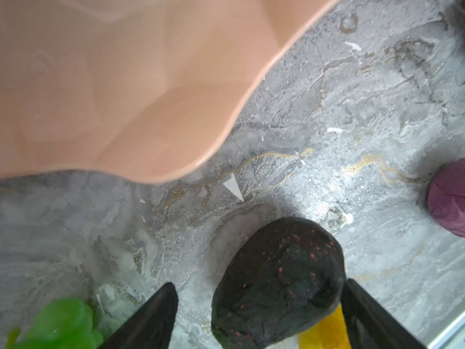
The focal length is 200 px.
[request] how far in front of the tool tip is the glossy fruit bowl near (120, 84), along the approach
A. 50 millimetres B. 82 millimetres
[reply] A.
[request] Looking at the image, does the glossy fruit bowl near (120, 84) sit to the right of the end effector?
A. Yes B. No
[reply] B.
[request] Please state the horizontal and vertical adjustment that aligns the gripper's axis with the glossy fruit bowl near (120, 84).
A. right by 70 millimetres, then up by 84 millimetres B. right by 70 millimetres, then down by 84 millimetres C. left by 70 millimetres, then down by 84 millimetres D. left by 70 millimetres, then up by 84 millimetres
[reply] D.
